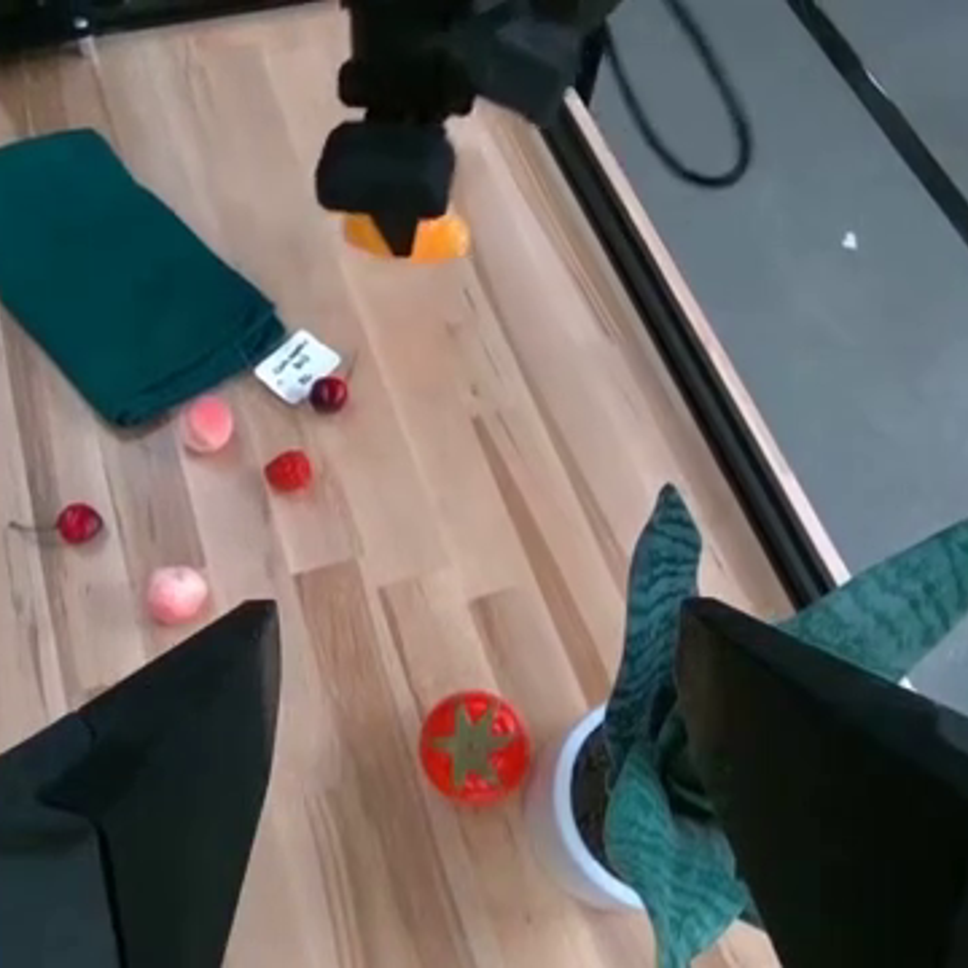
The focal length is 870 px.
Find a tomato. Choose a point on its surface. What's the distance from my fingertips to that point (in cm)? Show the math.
Where the fingertips would meet: at (491, 633), depth ~ 10.9 cm
Tomato: at (477, 751), depth ~ 42.1 cm
Ahead = object depth - fingertip depth = 42.1 - 10.9 = 31.2 cm
Right of the fingertips ~ 2.4 cm
Down from the fingertips ~ 11.0 cm
Straight-line distance = sqrt(ahead**2 + right**2 + down**2) = sqrt(31.2**2 + 2.4**2 + 11.0**2) = 33.2 cm
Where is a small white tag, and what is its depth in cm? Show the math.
Pixel: (302, 361)
Edge pixels: (272, 391), (322, 341)
Size in pixels = sqrt((322 - 272)**2 + (391 - 341)**2) = 71 px
Actual size ~ 4.7 cm
Depth = focal length * actual size / size in pixels = 870 * 4.7 / 71 = 57.6 cm
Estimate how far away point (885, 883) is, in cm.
6.6
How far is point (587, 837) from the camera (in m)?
0.38
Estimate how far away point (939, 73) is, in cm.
219.1
